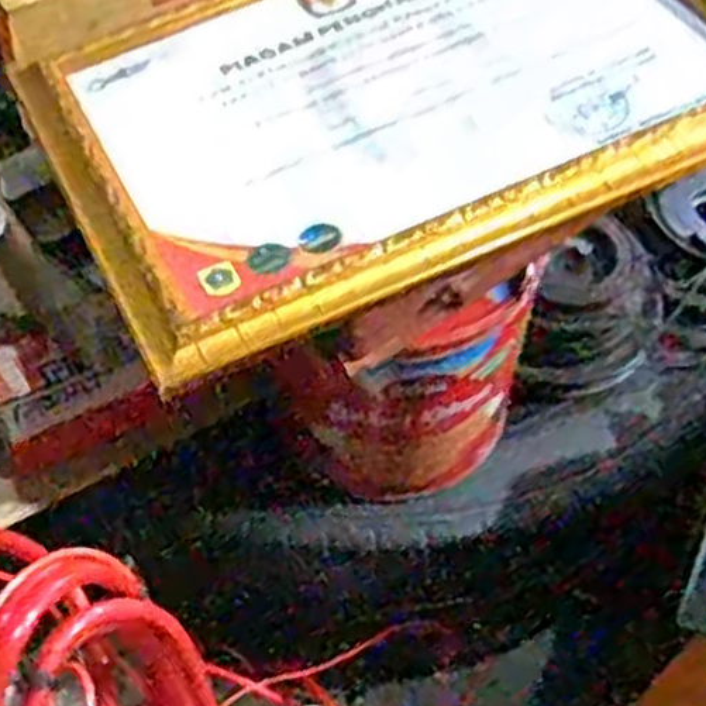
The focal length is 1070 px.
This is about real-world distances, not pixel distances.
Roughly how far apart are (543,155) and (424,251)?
0.295 feet

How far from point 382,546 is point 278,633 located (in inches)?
3.43

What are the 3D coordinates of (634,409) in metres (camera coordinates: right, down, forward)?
(0.184, 0.039, 0.729)

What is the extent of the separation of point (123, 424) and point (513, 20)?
1.026 ft

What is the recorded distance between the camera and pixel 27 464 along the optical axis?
2.059 feet

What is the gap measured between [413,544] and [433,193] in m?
0.255

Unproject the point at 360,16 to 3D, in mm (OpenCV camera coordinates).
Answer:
(2, -177, 591)

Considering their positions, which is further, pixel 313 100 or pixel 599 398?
pixel 599 398

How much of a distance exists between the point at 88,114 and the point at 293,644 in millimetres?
344

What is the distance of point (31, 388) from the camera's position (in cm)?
59.9

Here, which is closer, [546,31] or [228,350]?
[228,350]

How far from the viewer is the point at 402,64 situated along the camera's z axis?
0.563 m

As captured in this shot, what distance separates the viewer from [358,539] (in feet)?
2.193

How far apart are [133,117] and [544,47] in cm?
20.7

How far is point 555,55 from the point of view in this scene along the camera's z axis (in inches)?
21.68

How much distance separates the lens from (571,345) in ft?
2.343

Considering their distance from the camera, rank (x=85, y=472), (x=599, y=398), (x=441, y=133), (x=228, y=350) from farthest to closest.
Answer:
(x=599, y=398), (x=85, y=472), (x=441, y=133), (x=228, y=350)

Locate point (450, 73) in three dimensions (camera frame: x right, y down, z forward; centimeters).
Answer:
(4.6, -13.7, 55.4)

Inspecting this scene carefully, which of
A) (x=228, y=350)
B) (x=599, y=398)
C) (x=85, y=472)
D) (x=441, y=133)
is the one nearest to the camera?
(x=228, y=350)

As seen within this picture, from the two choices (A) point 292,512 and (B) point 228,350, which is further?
(A) point 292,512

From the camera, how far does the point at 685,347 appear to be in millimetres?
746

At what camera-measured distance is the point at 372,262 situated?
462 millimetres

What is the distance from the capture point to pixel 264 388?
0.656 m
